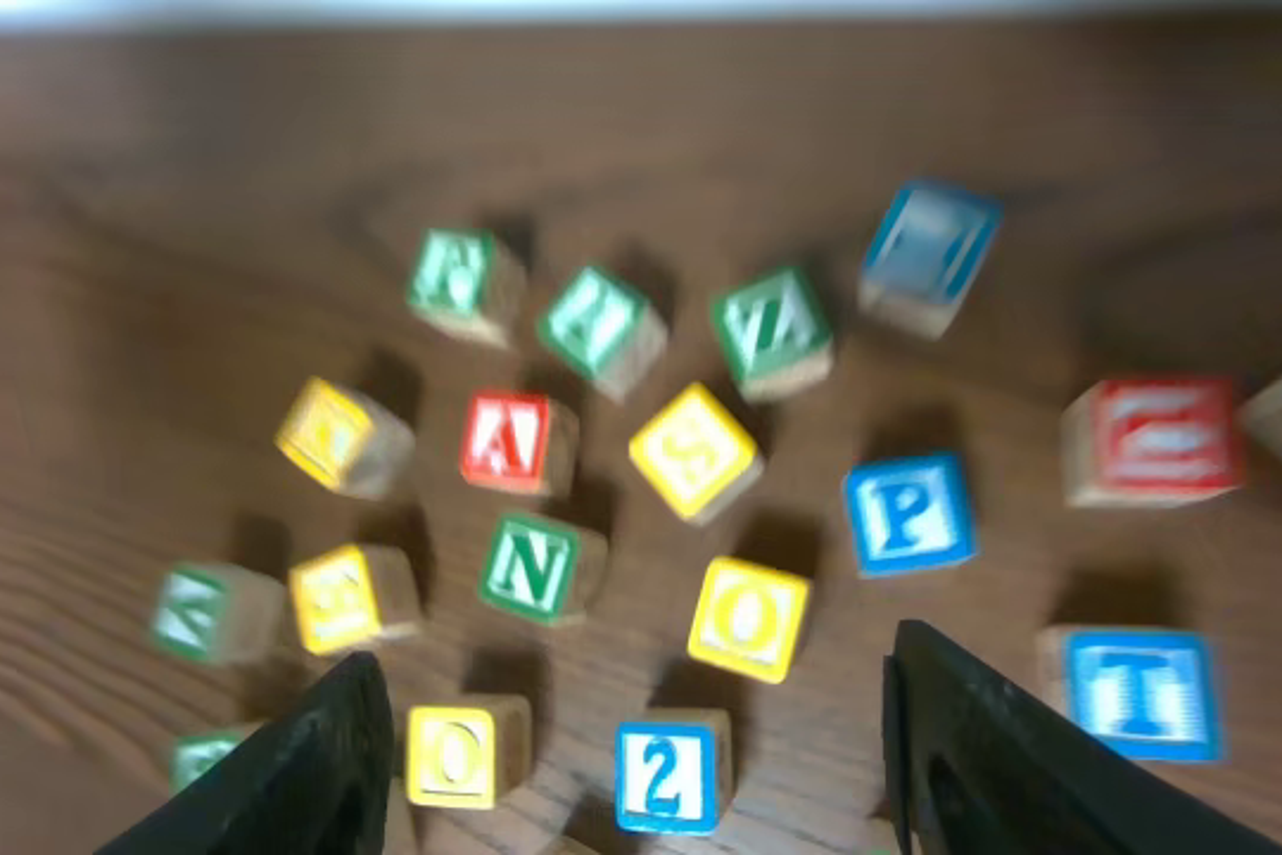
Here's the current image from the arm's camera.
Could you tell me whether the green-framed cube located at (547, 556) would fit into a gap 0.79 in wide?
No
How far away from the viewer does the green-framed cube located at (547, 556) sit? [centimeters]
24.8 cm
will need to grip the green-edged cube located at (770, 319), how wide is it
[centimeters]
3.2 cm
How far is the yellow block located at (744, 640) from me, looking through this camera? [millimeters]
225 mm
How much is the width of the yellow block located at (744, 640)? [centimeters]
2.9 cm
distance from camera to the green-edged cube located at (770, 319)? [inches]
9.5 in
